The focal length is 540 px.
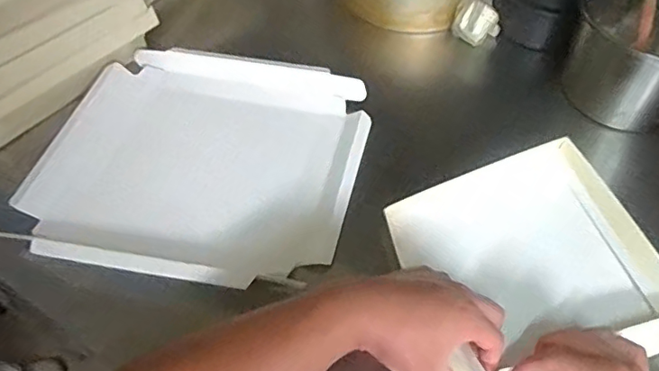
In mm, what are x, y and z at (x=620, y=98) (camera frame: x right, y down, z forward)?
(382, -114, 665)

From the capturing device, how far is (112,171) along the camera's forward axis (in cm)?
65.3

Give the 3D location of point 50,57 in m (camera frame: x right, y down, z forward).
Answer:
(-0.287, -0.135, 0.633)

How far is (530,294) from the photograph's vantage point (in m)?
0.523

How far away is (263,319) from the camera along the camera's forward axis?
445mm

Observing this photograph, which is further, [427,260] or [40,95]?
[40,95]

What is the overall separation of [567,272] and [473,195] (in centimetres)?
12.5

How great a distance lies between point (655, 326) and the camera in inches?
18.63

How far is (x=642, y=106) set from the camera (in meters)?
0.650

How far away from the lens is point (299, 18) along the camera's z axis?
921 millimetres

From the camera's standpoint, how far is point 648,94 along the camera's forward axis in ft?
2.095

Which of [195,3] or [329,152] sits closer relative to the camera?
[329,152]

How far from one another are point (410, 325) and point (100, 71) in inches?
19.79

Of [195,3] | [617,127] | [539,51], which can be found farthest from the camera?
[195,3]

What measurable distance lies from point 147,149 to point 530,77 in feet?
1.739

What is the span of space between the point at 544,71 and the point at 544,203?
29.3 cm

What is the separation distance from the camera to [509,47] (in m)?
0.782

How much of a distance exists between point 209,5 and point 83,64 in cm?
30.6

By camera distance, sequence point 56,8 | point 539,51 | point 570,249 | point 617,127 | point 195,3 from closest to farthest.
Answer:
point 570,249
point 56,8
point 617,127
point 539,51
point 195,3

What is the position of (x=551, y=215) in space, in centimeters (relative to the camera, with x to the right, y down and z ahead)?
(23.8, 3.3, 55.0)

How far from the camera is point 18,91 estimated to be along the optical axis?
62.8 cm

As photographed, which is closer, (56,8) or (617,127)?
(56,8)

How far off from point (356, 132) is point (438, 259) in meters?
0.189
